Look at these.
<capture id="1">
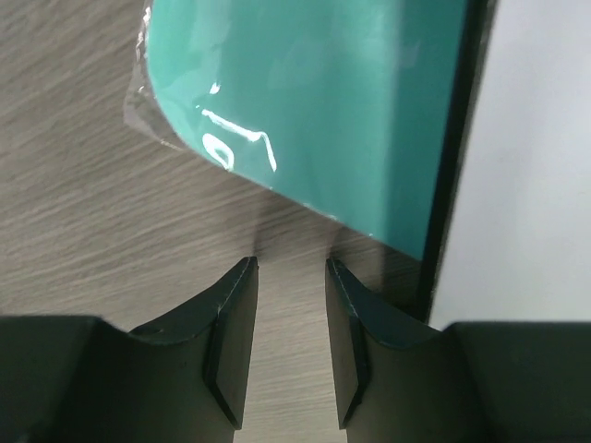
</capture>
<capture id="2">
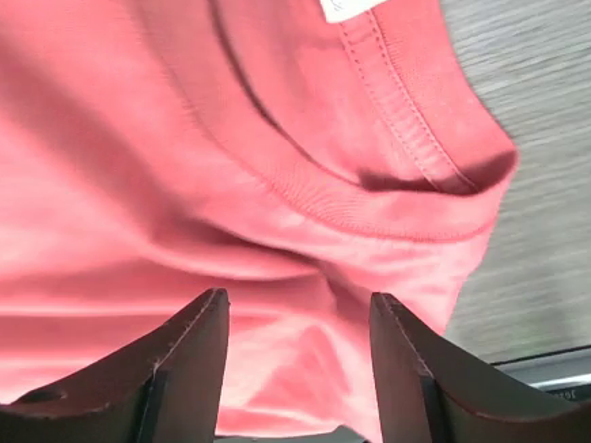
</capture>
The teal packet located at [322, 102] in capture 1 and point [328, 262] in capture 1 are 5.8 centimeters apart.
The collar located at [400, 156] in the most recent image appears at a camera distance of 18.6 centimeters.
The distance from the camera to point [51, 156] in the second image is 18.5 centimeters.
